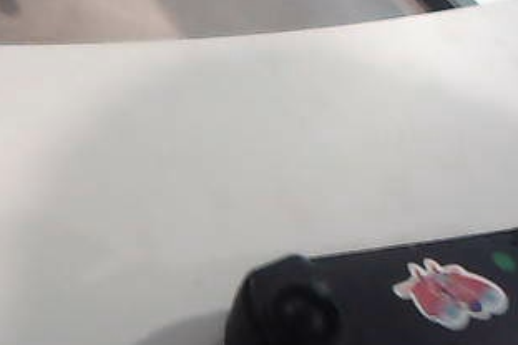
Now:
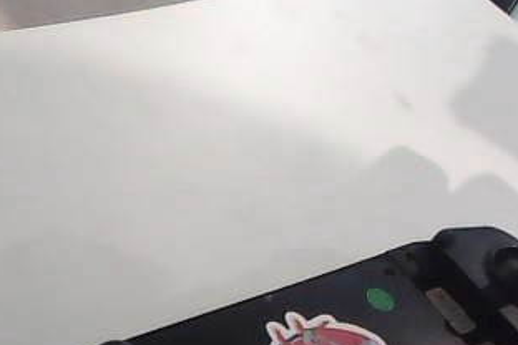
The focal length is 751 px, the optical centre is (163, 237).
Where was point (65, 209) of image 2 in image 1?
[257, 172]
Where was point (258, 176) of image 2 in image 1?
[412, 165]
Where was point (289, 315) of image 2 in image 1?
[427, 261]
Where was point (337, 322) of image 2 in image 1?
[466, 271]
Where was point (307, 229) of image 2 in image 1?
[450, 211]
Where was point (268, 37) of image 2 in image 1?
[432, 56]
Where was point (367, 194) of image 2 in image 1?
[505, 190]
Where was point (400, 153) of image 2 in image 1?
out of view
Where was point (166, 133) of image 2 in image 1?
[339, 125]
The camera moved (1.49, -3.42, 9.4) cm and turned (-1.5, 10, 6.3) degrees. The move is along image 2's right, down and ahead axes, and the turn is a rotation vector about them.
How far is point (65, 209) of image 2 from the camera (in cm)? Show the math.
In image 1: (257, 172)
Lens distortion: small
Corrected for the turn = (257, 172) rotated by (1.5, -10, -6.3) degrees = (117, 150)
Disparity in y = 150 - 209 = -59 px
Pixels from centre = 150 - 237 = -87 px
Depth = (focal length * move down - pixels from centre * move ahead) / disparity = (751 * (-3.42) - (-87) * 9.4) / (-59) = (-2568.42 - (-817.8)) / (-59) = -1750.62 / (-59) = 29.7 cm
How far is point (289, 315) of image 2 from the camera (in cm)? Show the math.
In image 1: (427, 261)
Lens distortion: small
Corrected for the turn = (427, 261) rotated by (1.5, -10, -6.3) degrees = (287, 220)
Disparity in y = 220 - 315 = -95 px
Pixels from centre = 220 - 237 = -17 px
Depth = (focal length * move down - pixels from centre * move ahead) / disparity = (751 * (-3.42) - (-17) * 9.4) / (-95) = (-2568.42 - (-159.8)) / (-95) = -2408.62 / (-95) = 25.4 cm
